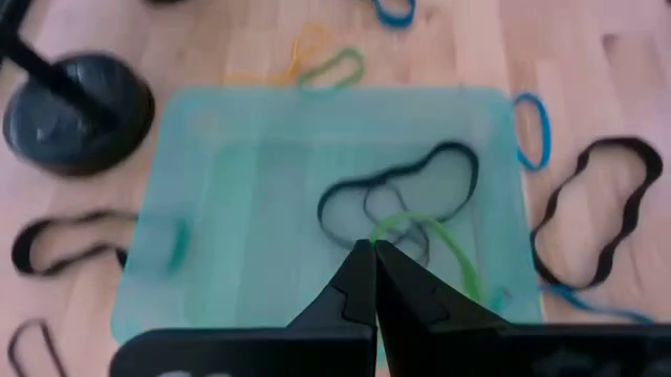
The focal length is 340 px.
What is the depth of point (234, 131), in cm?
31.4
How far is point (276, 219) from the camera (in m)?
0.287
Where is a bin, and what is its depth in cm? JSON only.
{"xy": [252, 136], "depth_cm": 31.5}
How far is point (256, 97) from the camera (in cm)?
26.2
